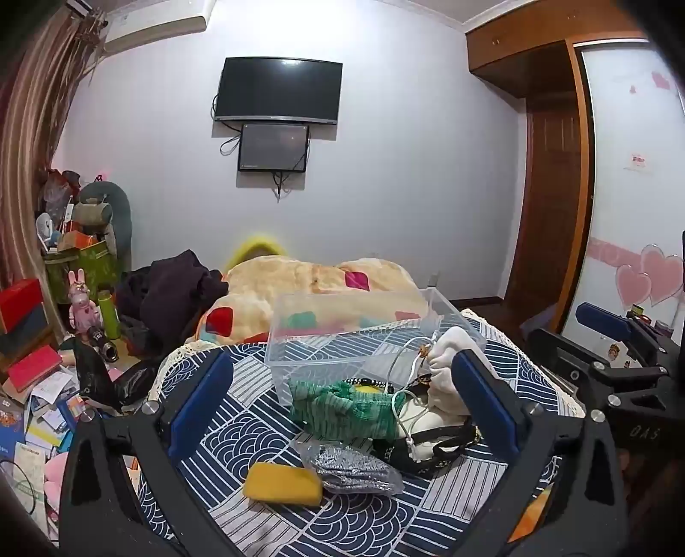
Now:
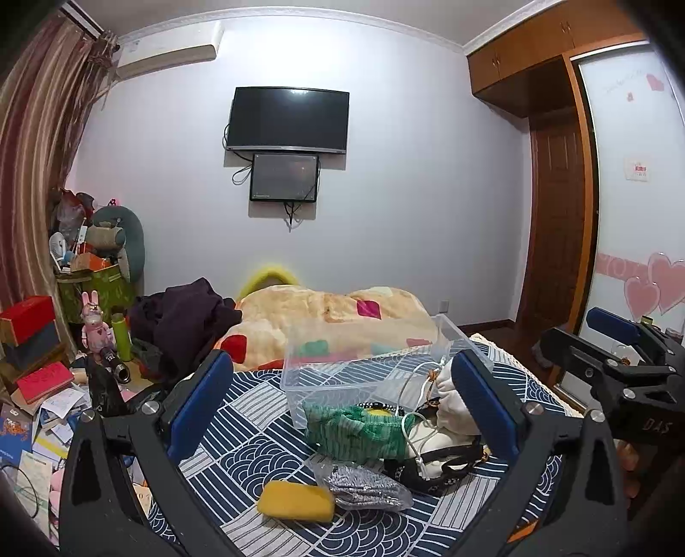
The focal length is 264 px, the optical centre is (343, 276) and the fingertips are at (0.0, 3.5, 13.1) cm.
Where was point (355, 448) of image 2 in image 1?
[342, 427]
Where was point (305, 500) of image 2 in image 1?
[292, 483]
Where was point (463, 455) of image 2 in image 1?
[454, 437]
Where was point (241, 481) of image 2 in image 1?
[226, 462]
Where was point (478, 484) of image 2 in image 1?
[469, 467]
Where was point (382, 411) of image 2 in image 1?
[371, 387]
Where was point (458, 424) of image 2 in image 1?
[450, 403]
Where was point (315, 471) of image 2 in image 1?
[301, 452]
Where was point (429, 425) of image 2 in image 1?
[420, 403]
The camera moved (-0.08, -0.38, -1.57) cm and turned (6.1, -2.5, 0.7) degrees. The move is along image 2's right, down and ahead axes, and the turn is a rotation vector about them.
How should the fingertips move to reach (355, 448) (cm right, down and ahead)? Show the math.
In image 1: (342, 427)
Lens distortion: too large to triangulate
Depth ≈ 21.5 cm
Right of the camera ≈ 1.2 cm
Down from the camera ≈ 16.5 cm
Offset = (right, down, depth) − fingertips = (1.2, 16.5, 21.5) − (0.0, 3.5, 13.1) = (1.2, 13.0, 8.4) cm
Is that point where the fingertips would close? no
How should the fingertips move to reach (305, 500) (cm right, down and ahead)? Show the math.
In image 1: (292, 483)
Lens distortion: too large to triangulate
Depth ≈ 16.2 cm
Right of the camera ≈ -3.2 cm
Down from the camera ≈ 19.0 cm
Offset = (right, down, depth) − fingertips = (-3.2, 19.0, 16.2) − (0.0, 3.5, 13.1) = (-3.2, 15.5, 3.1) cm
Is that point where the fingertips would close? no
